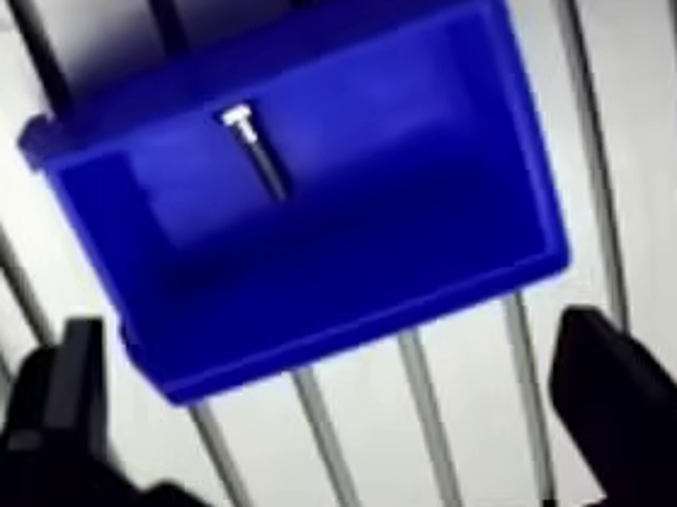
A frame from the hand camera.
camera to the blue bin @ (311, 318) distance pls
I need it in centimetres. 33.3 cm
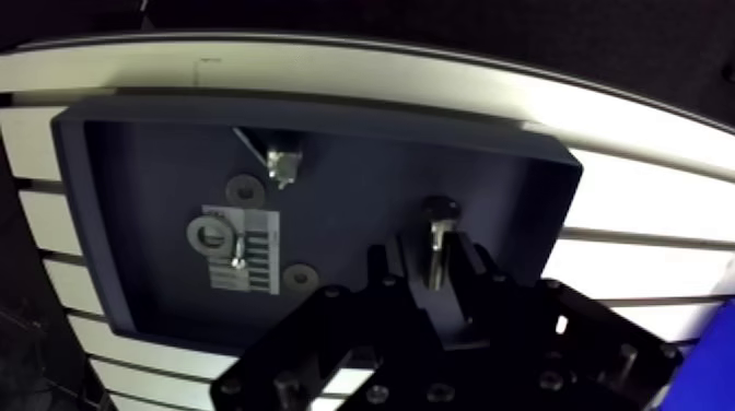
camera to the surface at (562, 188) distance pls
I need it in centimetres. 15.3 cm
